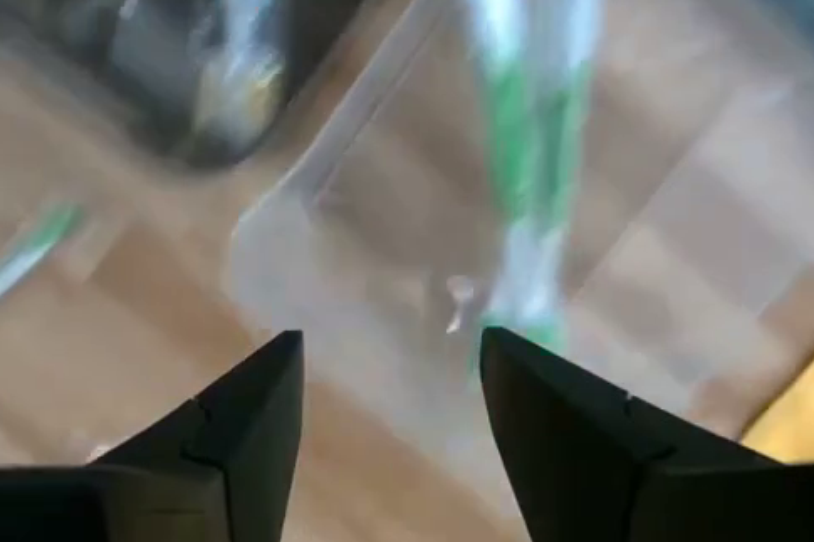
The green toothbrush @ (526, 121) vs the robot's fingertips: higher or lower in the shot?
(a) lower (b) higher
b
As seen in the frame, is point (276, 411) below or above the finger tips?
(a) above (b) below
b
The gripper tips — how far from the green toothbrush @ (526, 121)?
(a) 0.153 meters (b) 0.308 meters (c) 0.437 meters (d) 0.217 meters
a
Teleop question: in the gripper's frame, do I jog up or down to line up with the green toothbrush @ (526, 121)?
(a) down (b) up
b
